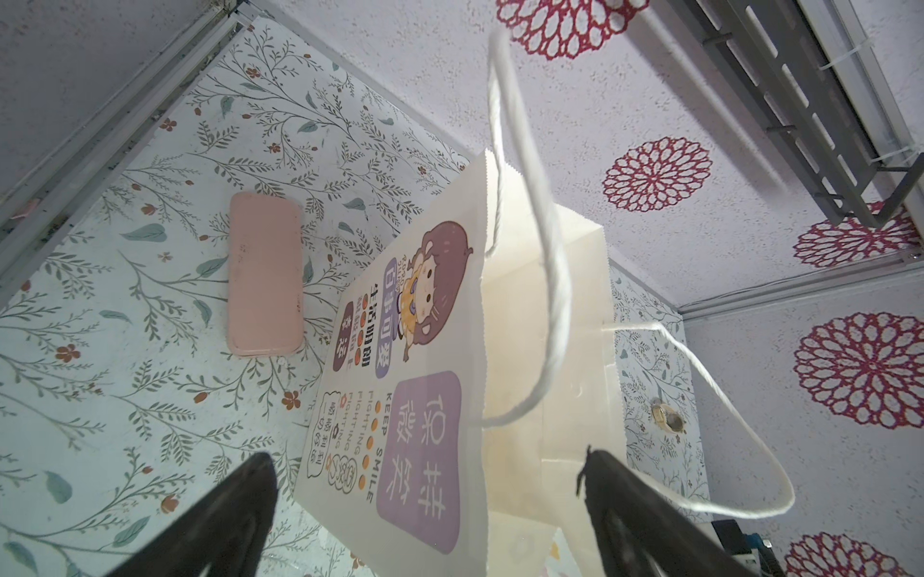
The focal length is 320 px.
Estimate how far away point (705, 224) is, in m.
0.67
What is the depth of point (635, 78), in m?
0.48
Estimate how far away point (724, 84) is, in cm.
46.4
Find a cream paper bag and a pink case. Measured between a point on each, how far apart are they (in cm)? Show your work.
Cream paper bag: at (438, 347), depth ~ 17.5 cm
Pink case: at (264, 281), depth ~ 33.1 cm
Offset in the image plane ~ 17.9 cm
Depth offset = 33.1 - 17.5 = 15.6 cm
Distance = sqrt(offset in the image plane**2 + depth offset**2) = sqrt(17.9**2 + 15.6**2) = 23.7 cm
